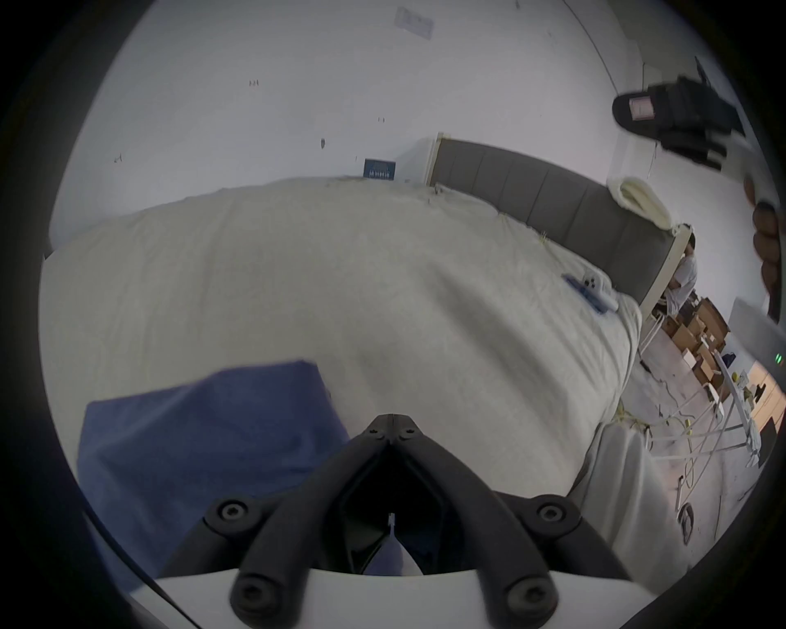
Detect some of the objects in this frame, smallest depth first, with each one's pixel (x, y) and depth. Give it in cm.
1. white bed sheet: [445, 311]; 30.0 cm
2. dark blue box: [373, 169]; 103.5 cm

